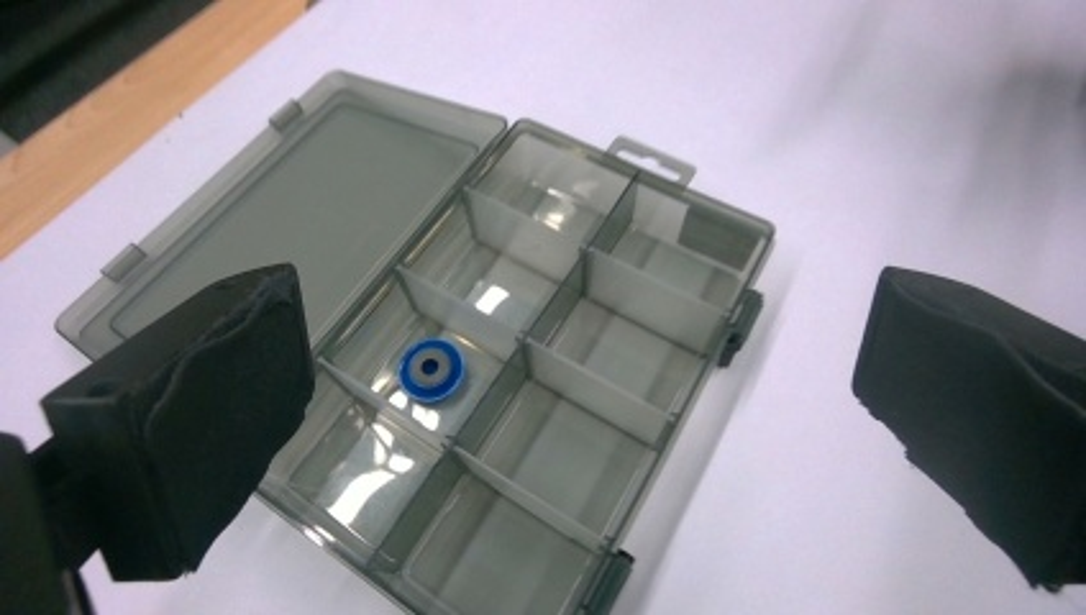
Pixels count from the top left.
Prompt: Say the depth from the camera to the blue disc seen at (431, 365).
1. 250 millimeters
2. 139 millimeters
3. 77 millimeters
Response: 1

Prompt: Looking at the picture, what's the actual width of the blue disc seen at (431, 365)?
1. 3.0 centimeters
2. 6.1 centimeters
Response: 1

